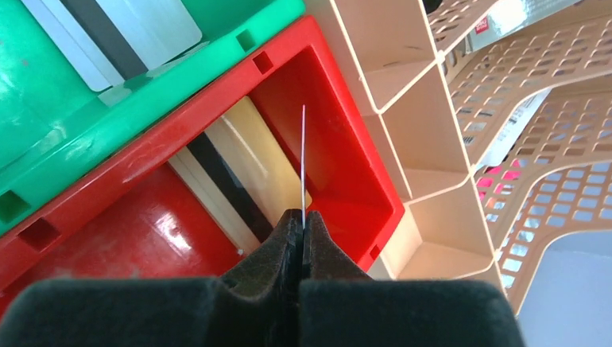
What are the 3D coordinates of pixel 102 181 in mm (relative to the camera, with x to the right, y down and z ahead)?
(-59, 2, 102)

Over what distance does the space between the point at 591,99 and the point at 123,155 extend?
44.7 cm

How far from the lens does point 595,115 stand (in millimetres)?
335

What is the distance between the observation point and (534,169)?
1.026 feet

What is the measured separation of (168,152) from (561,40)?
382 mm

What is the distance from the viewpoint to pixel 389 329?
0.099 ft

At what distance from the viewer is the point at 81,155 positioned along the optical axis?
0.100 m

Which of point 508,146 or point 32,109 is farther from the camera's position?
point 508,146

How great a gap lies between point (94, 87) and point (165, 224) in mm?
75

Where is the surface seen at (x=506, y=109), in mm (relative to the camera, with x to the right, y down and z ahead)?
(160, -51, 268)

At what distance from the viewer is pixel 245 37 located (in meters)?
0.132

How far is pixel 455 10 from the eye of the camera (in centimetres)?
26.7

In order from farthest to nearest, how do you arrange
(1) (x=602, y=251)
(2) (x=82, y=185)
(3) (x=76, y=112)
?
(1) (x=602, y=251), (3) (x=76, y=112), (2) (x=82, y=185)

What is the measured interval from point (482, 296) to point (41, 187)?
0.108m

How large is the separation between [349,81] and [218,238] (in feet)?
0.383

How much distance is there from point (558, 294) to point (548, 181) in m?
0.249

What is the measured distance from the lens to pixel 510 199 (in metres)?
0.297

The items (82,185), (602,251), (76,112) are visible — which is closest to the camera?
(82,185)

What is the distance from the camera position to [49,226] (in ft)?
0.311

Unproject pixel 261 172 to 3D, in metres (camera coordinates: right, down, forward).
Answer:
(-0.027, -0.001, 0.212)

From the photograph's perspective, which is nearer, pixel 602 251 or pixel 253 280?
pixel 253 280

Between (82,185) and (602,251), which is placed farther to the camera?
(602,251)

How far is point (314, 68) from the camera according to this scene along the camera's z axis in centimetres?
15.4
